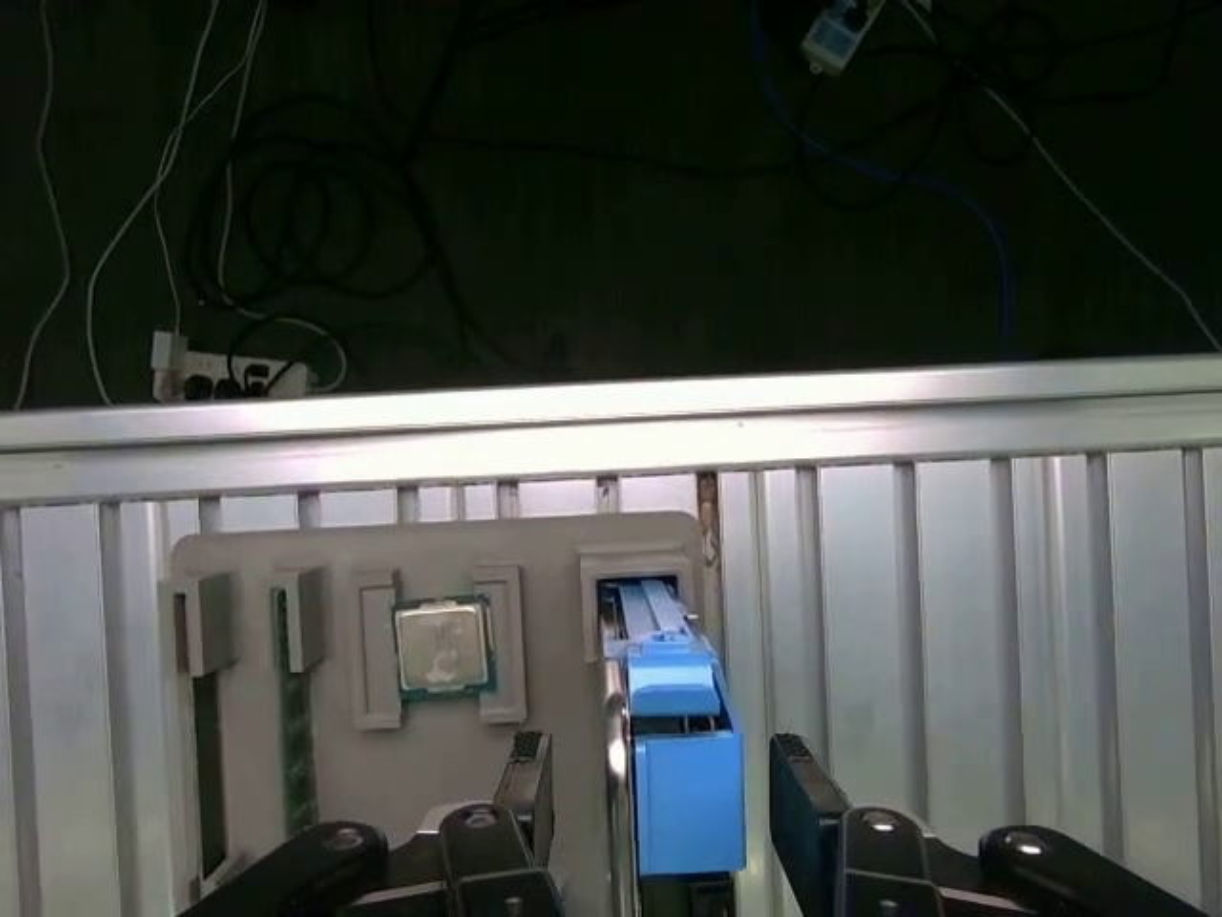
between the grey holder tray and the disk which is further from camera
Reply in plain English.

The grey holder tray is farther.

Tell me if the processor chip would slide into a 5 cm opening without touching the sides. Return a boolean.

true

